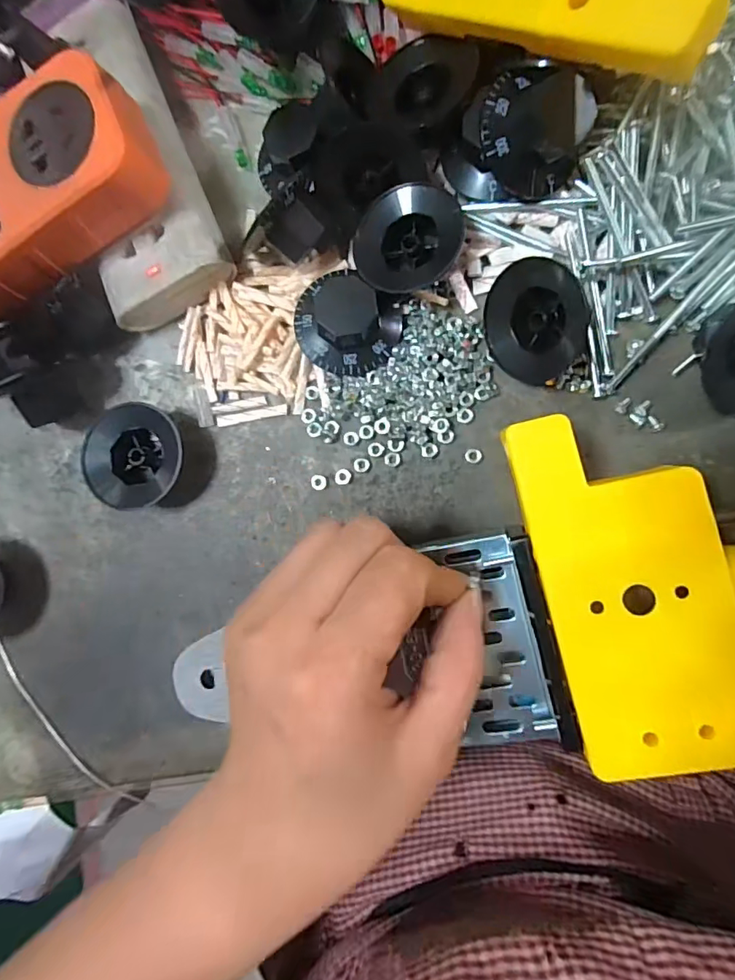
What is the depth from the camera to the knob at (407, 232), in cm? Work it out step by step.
Opposite edges: (352, 239), (464, 238)
Actual span across the view ≈ 5.0 cm
Span in the image = √((464 − 352)² + (239 − 238)²) = 112 px
Focal length ≈ 510 px
Depth = focal length × actual span ÷ span in the image = 510 × 5.0 ÷ 112 = 22.8 cm
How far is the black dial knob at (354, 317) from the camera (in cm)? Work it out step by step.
Opposite edges: (293, 325), (403, 325)
Actual span across the view ≈ 4.9 cm
Span in the image = 403 − 293 = 110 px
Depth = focal length × actual span ÷ span in the image = 510 × 4.9 ÷ 110 = 22.7 cm
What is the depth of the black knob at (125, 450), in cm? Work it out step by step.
Opposite edges: (131, 402), (131, 510)
Actual span across the view ≈ 5.2 cm
Span in the image = 510 − 402 = 108 px
Depth = focal length × actual span ÷ span in the image = 510 × 5.2 ÷ 108 = 24.6 cm
